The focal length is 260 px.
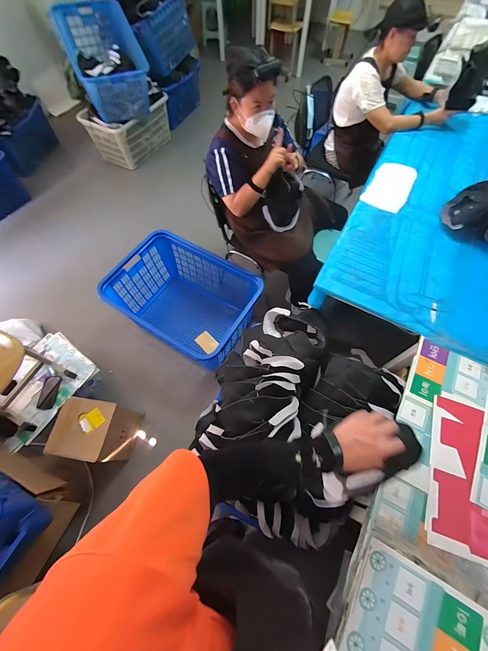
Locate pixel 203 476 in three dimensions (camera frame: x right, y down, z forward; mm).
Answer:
(-54, 203, 348)

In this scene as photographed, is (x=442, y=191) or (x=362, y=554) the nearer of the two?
(x=362, y=554)

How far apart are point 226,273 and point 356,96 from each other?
126.4 cm

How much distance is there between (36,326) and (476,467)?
2302 mm

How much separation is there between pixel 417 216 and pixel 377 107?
2.621 feet

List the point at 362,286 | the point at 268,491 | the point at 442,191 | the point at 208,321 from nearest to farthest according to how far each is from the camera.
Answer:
the point at 268,491
the point at 362,286
the point at 442,191
the point at 208,321

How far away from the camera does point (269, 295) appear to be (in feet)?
6.012

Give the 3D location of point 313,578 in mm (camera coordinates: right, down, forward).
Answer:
(307, 1109, 1141)

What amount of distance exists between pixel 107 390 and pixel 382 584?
5.302 ft

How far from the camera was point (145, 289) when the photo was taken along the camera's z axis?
179.8cm

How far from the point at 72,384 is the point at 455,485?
1645 millimetres

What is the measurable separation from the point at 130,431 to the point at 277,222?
1.324 meters

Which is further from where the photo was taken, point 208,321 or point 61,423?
point 208,321

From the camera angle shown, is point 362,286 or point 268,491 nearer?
point 268,491

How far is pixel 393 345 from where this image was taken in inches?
72.27

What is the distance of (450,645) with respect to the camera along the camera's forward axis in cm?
58.3

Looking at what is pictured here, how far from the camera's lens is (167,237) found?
1695 millimetres

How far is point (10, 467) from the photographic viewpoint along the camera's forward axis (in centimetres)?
112.4

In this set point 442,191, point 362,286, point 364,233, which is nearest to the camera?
point 362,286

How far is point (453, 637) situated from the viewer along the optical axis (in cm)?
58.9

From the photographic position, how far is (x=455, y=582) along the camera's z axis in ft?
2.087

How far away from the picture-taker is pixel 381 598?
2.021 ft

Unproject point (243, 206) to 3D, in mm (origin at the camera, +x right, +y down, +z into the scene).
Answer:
(-3, -584, 1274)
